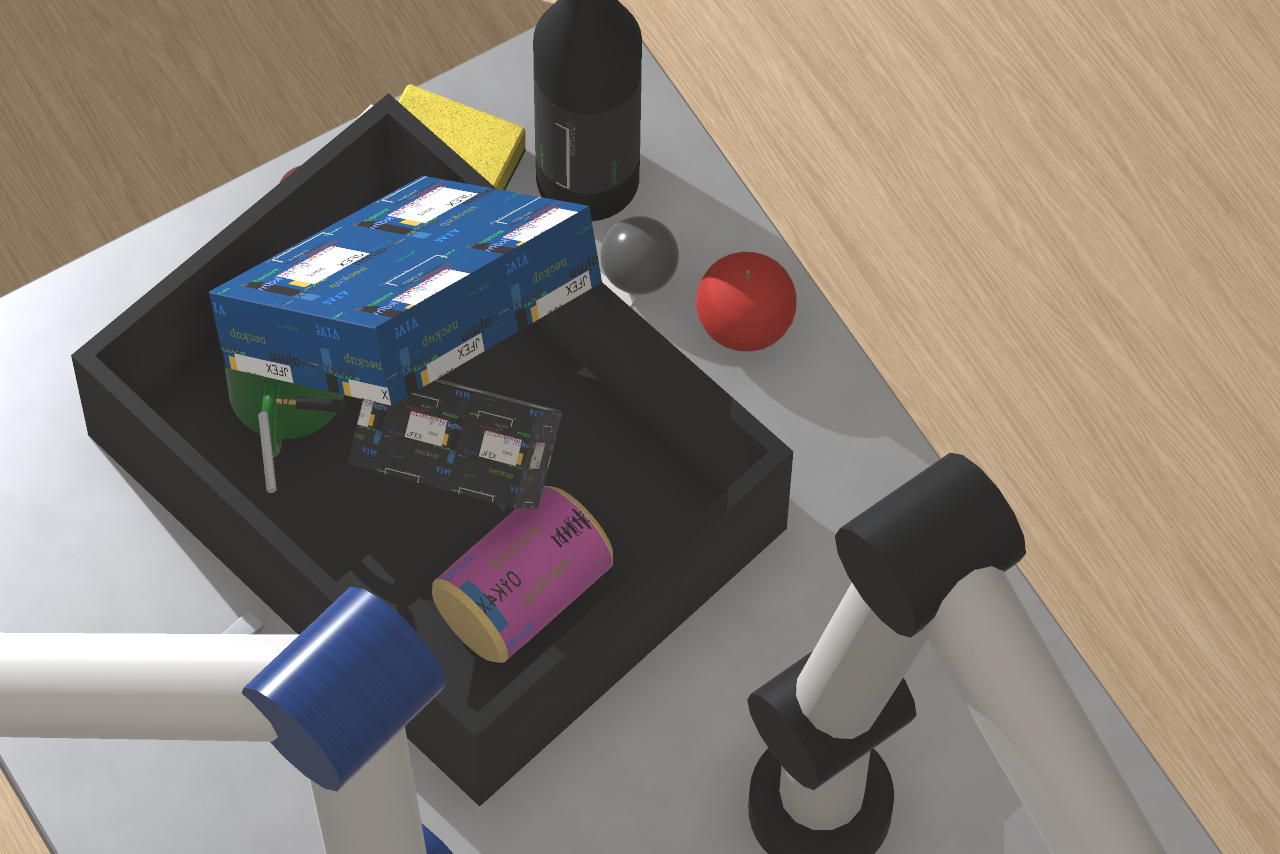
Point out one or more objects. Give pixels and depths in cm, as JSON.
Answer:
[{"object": "ball", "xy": [639, 255], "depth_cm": 323.5}]

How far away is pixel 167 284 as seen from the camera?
3144mm

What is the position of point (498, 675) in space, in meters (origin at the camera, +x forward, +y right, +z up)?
(3.138, -0.098, -0.172)

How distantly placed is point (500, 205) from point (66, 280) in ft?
1.169

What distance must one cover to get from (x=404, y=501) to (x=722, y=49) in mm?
1014

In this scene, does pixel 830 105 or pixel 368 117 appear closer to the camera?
pixel 368 117

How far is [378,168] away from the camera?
3.260 m

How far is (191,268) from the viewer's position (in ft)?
10.334

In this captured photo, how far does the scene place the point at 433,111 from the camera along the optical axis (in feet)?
10.871

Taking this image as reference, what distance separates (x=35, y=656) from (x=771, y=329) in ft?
2.440

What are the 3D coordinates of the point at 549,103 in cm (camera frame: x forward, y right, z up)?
(318.4, -6.3, 22.7)

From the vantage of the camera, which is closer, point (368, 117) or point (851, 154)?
point (368, 117)

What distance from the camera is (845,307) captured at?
3981 mm

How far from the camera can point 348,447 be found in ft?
10.559

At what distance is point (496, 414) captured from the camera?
3.051m

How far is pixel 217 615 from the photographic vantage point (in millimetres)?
3162

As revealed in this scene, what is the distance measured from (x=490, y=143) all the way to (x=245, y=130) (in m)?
0.797

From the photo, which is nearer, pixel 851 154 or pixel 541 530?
pixel 541 530
